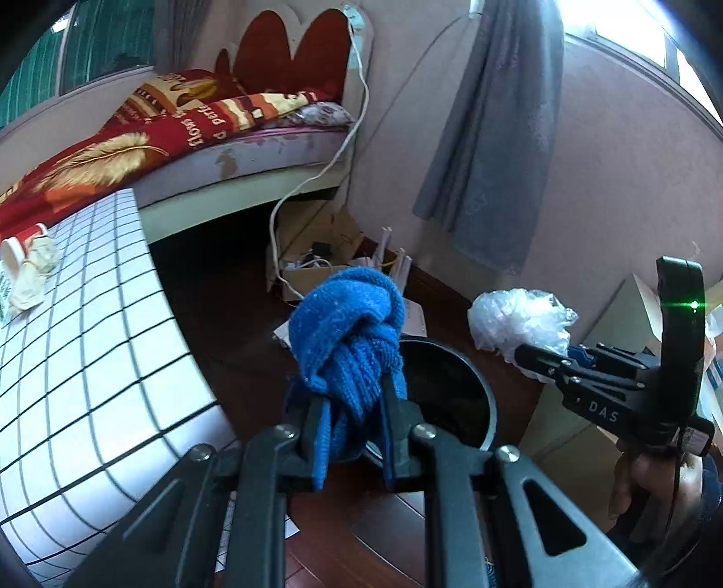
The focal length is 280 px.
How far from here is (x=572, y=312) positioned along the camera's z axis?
0.169 metres

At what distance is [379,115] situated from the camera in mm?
741

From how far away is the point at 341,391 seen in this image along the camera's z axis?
0.092m

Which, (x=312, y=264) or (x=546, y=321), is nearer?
(x=546, y=321)

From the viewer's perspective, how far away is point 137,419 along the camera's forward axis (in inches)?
4.37

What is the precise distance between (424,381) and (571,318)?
1.209ft

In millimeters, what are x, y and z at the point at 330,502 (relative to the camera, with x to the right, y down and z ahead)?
(-44, 380, 446)

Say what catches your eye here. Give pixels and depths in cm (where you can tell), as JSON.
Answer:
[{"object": "white cord", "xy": [307, 181]}, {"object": "red feather-print blanket", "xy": [136, 145]}, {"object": "dark wooden floor", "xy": [235, 326], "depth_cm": 73.6}, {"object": "crumpled beige wad", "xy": [34, 276]}, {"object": "tipped red-and-white paper cup", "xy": [21, 244]}, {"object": "knotted blue cloth", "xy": [350, 344], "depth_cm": 9.9}]

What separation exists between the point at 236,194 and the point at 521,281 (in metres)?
0.821

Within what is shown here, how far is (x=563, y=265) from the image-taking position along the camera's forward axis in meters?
0.560

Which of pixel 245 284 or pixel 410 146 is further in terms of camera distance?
pixel 245 284

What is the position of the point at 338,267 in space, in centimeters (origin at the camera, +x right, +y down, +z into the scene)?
(-4.3, -12.3, 80.6)

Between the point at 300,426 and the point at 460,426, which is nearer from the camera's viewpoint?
the point at 300,426

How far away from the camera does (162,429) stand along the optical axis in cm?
11.3

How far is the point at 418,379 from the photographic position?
516 millimetres

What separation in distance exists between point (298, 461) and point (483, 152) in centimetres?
60.0

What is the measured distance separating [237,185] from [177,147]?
0.711 feet

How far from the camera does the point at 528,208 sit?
1.458 ft
